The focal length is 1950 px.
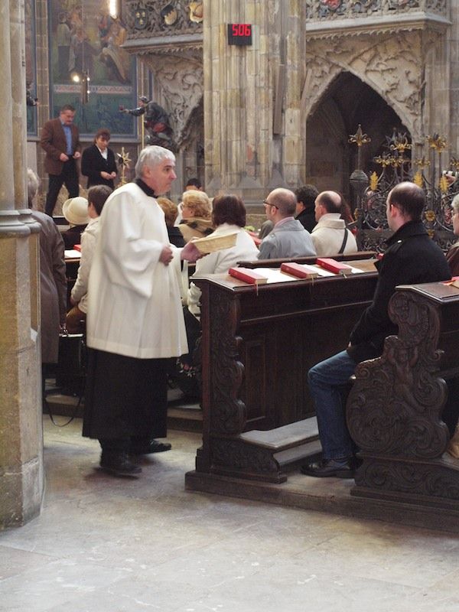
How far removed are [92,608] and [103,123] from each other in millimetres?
34446

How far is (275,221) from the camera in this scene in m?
12.6

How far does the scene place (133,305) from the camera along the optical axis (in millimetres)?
10757

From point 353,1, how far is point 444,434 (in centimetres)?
2545

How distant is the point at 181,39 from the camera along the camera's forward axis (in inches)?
1418

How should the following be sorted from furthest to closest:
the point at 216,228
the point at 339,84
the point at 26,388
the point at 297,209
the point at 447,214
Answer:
the point at 339,84 > the point at 447,214 > the point at 297,209 > the point at 216,228 > the point at 26,388

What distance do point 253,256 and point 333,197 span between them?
6.76 ft

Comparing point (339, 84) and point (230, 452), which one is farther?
point (339, 84)

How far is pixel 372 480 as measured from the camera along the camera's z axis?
9.52 m

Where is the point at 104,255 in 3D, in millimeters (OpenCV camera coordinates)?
(-692, -281, 10811)

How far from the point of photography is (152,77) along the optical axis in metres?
40.8

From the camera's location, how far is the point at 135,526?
9.26 metres

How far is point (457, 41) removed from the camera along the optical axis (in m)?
34.3

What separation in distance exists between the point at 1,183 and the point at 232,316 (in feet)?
5.35

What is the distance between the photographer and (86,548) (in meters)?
8.69

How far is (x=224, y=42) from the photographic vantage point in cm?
2189

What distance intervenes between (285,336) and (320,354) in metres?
0.68

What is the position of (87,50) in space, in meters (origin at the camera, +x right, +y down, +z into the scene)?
(-3.04, -5.46, 41.80)

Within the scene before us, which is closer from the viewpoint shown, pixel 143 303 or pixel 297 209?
pixel 143 303

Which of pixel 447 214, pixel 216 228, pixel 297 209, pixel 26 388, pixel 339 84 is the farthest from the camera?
pixel 339 84

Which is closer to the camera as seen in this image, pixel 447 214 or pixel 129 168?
pixel 447 214

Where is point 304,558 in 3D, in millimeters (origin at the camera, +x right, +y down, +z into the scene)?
(324, 1083, 8395)

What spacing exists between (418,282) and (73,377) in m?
4.81
